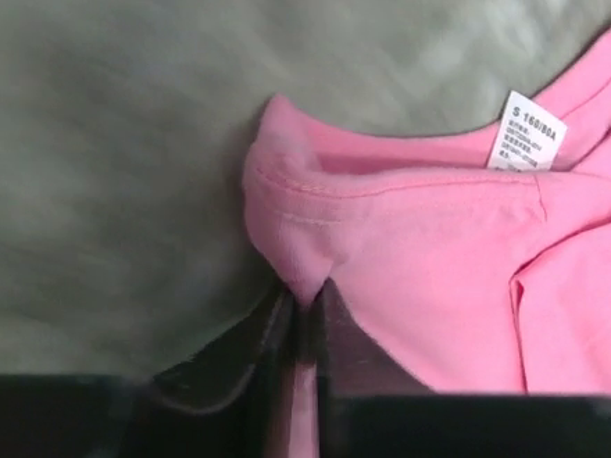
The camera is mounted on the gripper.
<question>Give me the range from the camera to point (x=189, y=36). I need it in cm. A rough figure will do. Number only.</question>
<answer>12</answer>
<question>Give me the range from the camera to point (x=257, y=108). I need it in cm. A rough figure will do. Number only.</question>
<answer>14</answer>
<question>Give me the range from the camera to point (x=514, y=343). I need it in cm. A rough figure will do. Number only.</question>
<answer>22</answer>
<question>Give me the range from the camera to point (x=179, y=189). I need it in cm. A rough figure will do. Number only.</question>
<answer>13</answer>
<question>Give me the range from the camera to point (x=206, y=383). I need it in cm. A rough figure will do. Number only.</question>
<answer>8</answer>
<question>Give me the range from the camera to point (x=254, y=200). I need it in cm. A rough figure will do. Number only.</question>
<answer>14</answer>
